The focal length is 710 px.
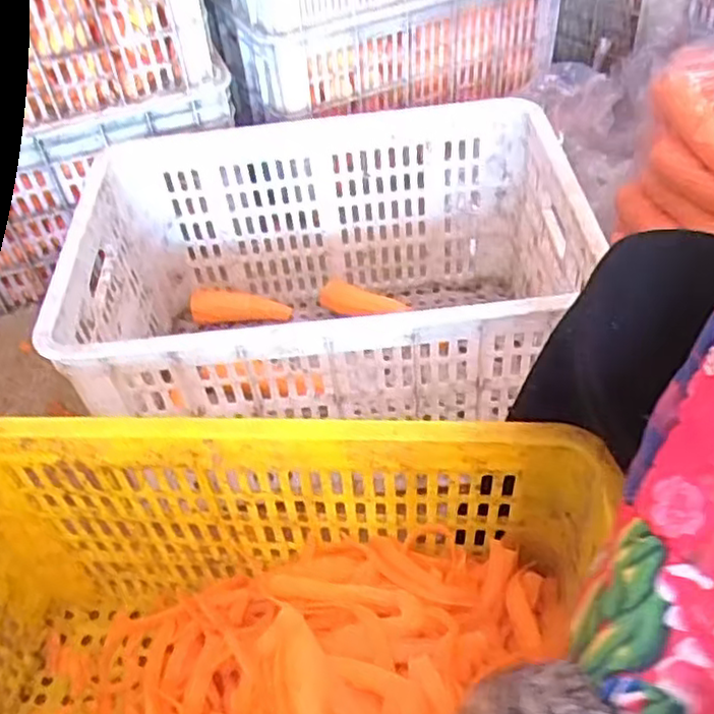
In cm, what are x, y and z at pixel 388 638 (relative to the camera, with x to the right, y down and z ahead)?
(2.3, 20.8, 52.5)

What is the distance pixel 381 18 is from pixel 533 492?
730mm

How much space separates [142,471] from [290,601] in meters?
0.162

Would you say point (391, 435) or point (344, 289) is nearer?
point (391, 435)

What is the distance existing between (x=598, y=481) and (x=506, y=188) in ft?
1.703

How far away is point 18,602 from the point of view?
27.29 inches

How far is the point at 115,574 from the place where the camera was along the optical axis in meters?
0.698

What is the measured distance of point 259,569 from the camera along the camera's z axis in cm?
66.5

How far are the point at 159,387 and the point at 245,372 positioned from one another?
3.38 inches

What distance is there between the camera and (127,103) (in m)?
0.899

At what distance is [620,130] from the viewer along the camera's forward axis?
1.158m

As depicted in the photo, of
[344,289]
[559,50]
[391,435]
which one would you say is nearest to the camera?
[391,435]

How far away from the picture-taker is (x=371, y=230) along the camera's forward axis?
0.947 meters

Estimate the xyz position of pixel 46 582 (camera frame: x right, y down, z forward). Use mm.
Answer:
(-305, 221, 696)

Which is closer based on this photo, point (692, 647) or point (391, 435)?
point (692, 647)

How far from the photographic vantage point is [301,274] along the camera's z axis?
3.261 feet

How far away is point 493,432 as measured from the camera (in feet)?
1.655

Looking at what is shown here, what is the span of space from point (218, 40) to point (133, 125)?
30.0cm

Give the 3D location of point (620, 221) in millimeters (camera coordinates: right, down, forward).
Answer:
(361, -186, 970)

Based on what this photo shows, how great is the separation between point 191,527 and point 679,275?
44.0cm

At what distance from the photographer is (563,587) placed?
1.908ft

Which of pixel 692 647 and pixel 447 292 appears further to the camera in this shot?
pixel 447 292

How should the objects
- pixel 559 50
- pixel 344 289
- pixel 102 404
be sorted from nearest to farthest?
pixel 102 404, pixel 344 289, pixel 559 50
